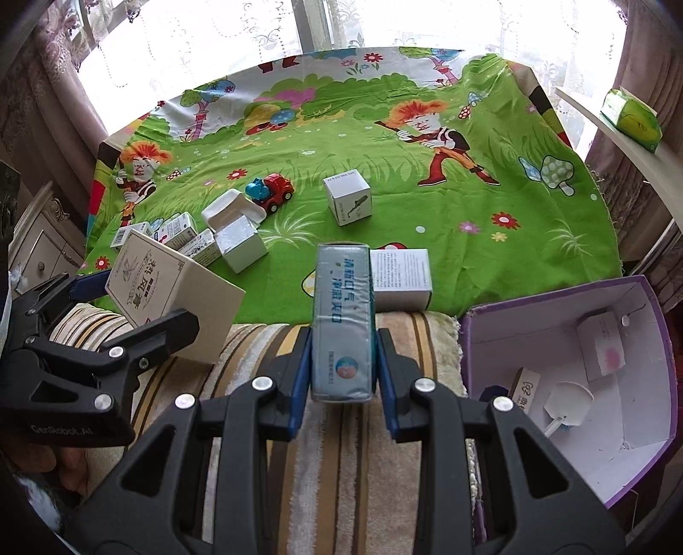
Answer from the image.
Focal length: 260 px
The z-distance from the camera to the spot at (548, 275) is 0.212 metres.
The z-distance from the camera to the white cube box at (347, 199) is 0.264 metres.
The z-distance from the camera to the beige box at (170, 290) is 0.109 metres.
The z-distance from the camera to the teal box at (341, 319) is 0.107 metres.
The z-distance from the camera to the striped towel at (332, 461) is 0.095 metres.
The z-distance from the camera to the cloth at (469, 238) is 0.253 metres.
